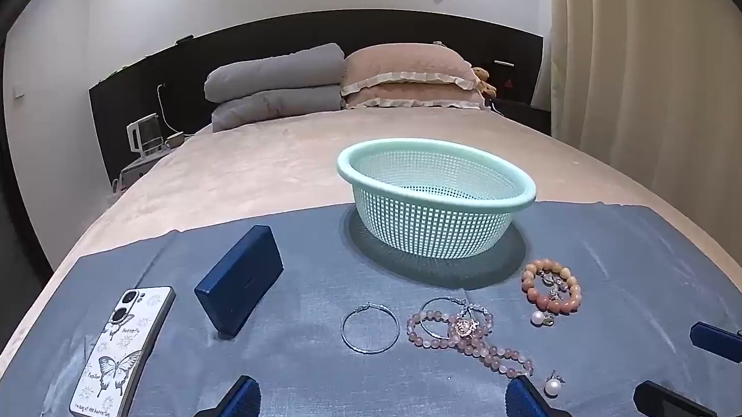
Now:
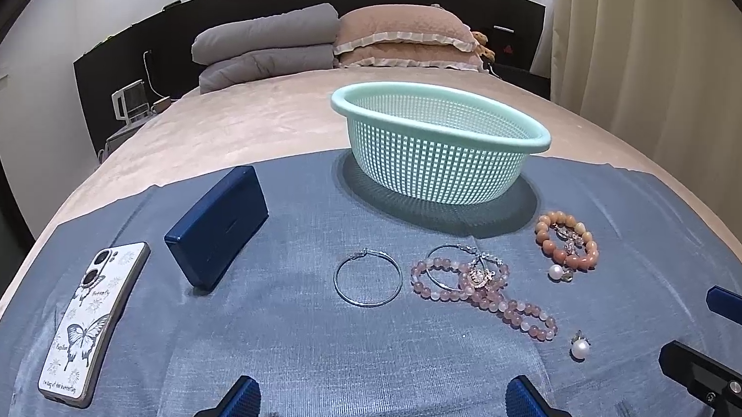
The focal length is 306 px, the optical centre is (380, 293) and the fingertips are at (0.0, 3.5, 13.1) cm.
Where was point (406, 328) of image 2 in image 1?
[400, 372]
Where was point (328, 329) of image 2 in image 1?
[336, 373]
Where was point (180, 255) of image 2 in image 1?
[207, 304]
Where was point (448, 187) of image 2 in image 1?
[441, 245]
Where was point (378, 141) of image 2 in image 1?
[379, 205]
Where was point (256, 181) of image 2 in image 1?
[272, 240]
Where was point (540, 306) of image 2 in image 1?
[519, 350]
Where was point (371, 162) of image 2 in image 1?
[374, 222]
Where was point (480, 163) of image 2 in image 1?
[468, 223]
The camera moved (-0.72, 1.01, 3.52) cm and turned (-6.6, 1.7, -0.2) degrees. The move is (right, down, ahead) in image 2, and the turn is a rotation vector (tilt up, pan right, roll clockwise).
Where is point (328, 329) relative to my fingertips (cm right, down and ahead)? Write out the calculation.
Same point in image 1: (336, 373)
Lens distortion: small
Corrected for the turn = (336, 373) rotated by (6.6, -1.7, 0.2) degrees = (328, 336)
Shift in y = 336 - 329 = 7 px, too small to triangulate
Estimated depth ≈ 17.1 cm
Right of the camera = (x - centre x) · depth / focal length = (328 - 380) · 17.1 / 306 = -2.9 cm
Down from the camera = (y - centre y) · depth / focal length = (329 - 293) · 17.1 / 306 = 2.0 cm
From the fingertips = (right, down, depth) - fingertips = (-2.9, 2.0, 17.1) - (0.0, 3.5, 13.1) = (-2.9, -1.5, 4.0) cm
Would the fingertips close on that exact spot? no
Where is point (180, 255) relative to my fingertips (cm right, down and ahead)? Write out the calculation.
Same point in image 1: (207, 304)
Lens distortion: too large to triangulate
Estimated depth ≈ 16.5 cm
Right of the camera ≈ -12.8 cm
Down from the camera ≈ -2.5 cm
From the fingertips = (right, down, depth) - fingertips = (-12.8, -2.5, 16.5) - (0.0, 3.5, 13.1) = (-12.8, -6.0, 3.4) cm
Would the fingertips close on that exact spot? no
